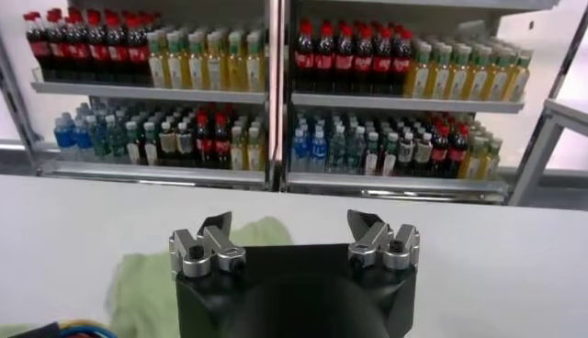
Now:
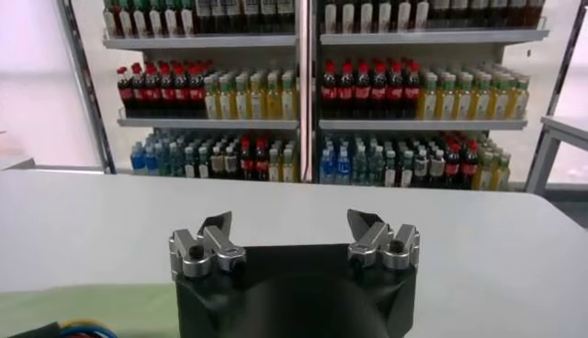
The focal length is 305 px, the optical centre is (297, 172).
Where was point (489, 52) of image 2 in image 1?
[484, 22]
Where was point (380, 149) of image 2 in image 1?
[362, 130]
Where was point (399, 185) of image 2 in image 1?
[380, 171]
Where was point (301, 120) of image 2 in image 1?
[270, 93]
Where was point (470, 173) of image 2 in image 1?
[458, 159]
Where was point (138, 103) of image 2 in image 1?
[57, 62]
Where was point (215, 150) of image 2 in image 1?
[164, 126]
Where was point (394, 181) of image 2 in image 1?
[375, 167]
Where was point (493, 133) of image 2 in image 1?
[483, 116]
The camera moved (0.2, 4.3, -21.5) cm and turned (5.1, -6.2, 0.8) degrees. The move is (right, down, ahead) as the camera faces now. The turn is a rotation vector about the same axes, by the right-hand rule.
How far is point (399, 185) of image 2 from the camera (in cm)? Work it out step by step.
In image 1: (380, 171)
Lens distortion: small
Without the rotation = (380, 171) rotated by (-5.1, 6.2, -0.8) degrees = (417, 197)
Shift in x = 417 - 399 = 18 px
Pixels from centre = 417 - 297 = 120 px
Depth = (focal length · move right - pixels from centre · move ahead) / shift = (305 · 0.2 - 120 · (-21.5)) / 18 = (61 - (-2580)) / 18 = 2641 / 18 = 146.7 cm
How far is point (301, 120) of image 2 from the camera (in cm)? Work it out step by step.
In image 1: (270, 93)
Lens distortion: small
Without the rotation = (270, 93) rotated by (-5.1, 6.2, -0.8) degrees = (302, 122)
Shift in y = 122 - 120 = 2 px, too small to triangulate
Depth by eye ≈ 129.0 cm
